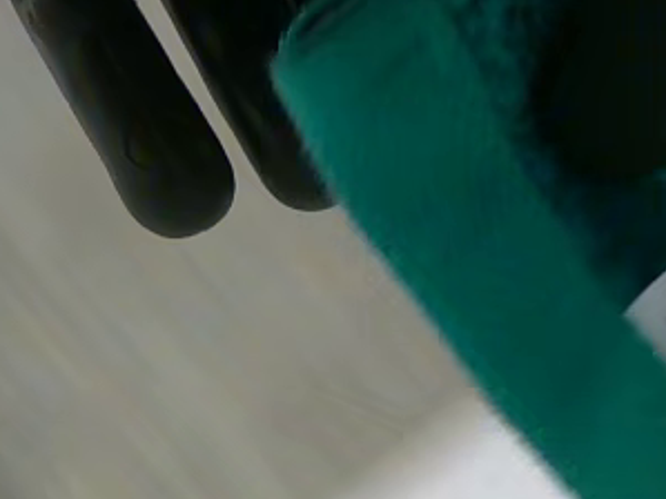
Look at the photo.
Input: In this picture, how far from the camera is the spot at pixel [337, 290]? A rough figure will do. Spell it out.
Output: Five hundred eighty-three millimetres.
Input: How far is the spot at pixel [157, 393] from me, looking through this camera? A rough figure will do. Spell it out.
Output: Five hundred eighty-one millimetres.
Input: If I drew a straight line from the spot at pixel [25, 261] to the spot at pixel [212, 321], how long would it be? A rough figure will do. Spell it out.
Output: One hundred twenty millimetres.
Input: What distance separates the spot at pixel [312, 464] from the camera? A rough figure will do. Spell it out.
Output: Six hundred four millimetres.
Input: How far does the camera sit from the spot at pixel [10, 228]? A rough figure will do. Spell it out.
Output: Five hundred fifty-one millimetres.
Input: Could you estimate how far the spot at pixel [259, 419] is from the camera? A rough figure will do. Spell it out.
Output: Five hundred ninety-three millimetres.
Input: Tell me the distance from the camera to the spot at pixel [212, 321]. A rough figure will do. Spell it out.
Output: Five hundred seventy-seven millimetres.
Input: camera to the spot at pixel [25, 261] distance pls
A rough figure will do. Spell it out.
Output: Five hundred fifty-five millimetres.
